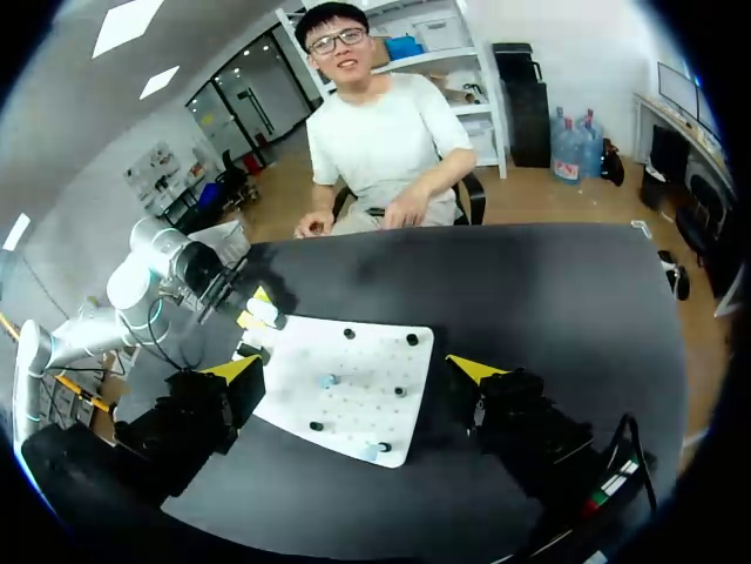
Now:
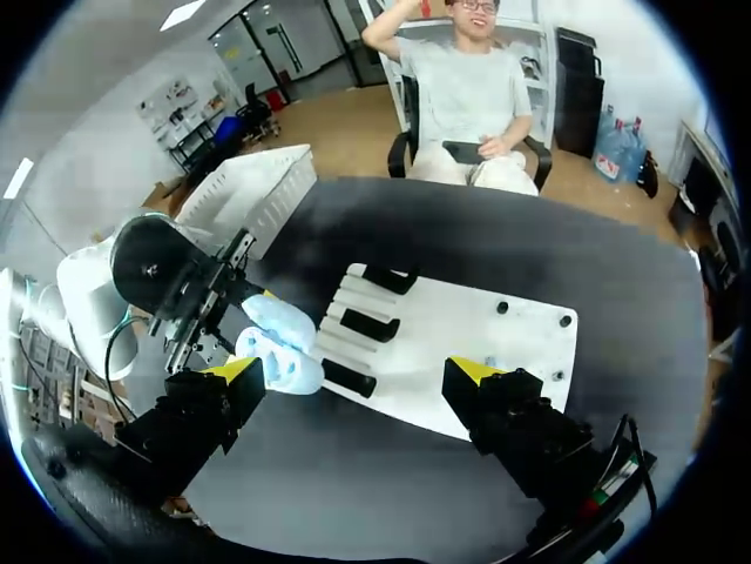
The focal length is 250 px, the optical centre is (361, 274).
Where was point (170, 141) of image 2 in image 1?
[157, 209]
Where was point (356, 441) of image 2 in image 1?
[248, 441]
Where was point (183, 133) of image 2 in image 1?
[168, 201]
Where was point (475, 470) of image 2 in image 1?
[328, 473]
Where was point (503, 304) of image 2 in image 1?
[347, 331]
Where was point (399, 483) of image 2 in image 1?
[274, 477]
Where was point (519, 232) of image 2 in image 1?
[385, 265]
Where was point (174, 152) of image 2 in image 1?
[161, 219]
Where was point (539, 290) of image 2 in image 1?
[393, 315]
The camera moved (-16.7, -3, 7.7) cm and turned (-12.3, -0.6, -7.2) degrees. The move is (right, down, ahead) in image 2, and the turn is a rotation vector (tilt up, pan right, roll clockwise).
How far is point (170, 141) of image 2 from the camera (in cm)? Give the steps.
In image 1: (157, 209)
Lens distortion: too large to triangulate
Estimated depth ~ 243.3 cm
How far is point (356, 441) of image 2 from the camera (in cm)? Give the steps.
In image 1: (248, 441)
Lens distortion: too large to triangulate
Estimated depth ~ 21.8 cm
